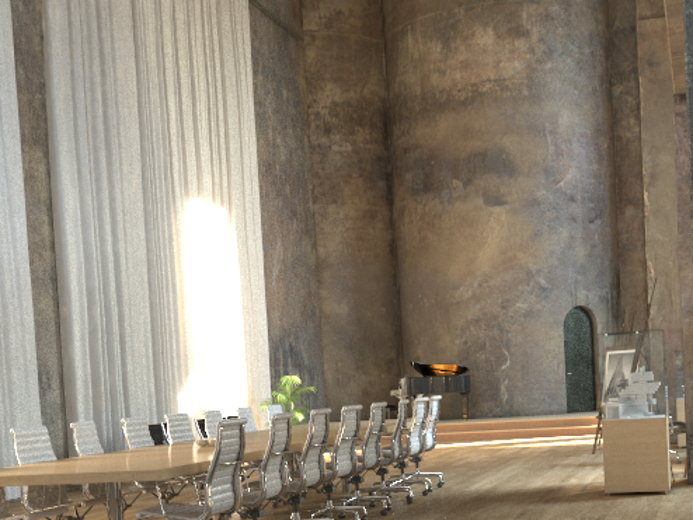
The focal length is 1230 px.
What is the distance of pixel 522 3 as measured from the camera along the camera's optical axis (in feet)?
88.4

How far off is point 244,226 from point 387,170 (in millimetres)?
6737

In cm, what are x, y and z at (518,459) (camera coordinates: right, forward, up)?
(247, 1752, -284)

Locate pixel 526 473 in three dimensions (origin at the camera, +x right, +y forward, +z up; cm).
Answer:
(221, 1487, -259)

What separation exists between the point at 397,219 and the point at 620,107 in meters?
5.44

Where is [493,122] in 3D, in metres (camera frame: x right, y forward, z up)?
(3.08, 26.74, 2.82)

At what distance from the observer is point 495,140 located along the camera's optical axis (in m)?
26.7

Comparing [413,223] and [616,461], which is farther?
[413,223]

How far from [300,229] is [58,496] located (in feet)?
59.1

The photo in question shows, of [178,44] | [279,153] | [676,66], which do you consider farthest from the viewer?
[279,153]

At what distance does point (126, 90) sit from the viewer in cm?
1884

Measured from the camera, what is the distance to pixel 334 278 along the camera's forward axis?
27.9 m

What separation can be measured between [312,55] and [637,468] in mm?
18356

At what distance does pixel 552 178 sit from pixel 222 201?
7.93m

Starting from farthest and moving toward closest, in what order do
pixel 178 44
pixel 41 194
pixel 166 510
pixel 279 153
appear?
pixel 279 153 → pixel 178 44 → pixel 41 194 → pixel 166 510

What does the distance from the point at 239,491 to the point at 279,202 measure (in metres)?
18.0

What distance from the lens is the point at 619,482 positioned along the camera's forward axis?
11.5m

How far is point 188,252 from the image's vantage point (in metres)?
20.5

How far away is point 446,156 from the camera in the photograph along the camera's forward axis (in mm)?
27096

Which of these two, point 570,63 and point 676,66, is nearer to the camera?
point 676,66

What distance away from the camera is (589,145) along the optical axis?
89.1ft

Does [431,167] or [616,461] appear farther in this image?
[431,167]

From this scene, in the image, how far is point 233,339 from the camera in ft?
72.0
